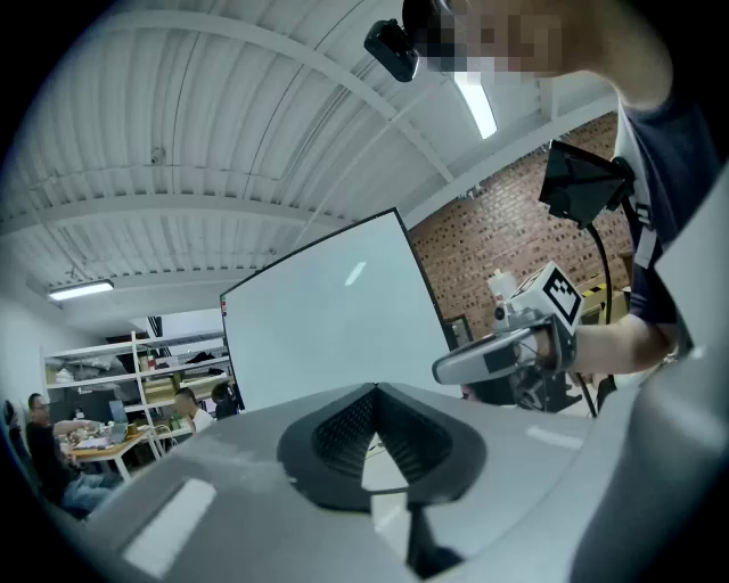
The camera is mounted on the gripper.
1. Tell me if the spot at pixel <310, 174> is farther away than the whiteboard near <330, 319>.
Yes
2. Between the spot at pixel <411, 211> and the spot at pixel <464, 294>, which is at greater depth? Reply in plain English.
The spot at pixel <411, 211> is the more distant one.
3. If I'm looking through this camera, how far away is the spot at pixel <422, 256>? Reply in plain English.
Looks like 234 centimetres.
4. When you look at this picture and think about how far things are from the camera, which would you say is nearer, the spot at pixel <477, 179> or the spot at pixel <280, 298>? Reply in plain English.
The spot at pixel <280, 298> is closer.
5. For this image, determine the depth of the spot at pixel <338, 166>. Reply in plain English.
Roughly 148 centimetres from the viewpoint.
